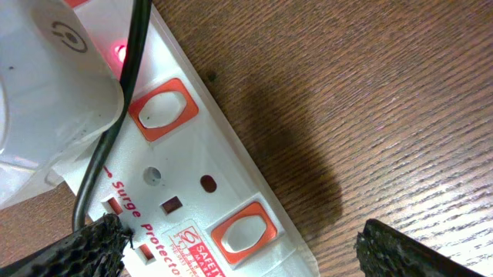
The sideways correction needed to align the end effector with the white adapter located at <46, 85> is 46 millimetres left.
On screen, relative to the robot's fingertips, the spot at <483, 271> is lower.
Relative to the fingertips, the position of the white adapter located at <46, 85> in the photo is higher.
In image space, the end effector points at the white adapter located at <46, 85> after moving up.
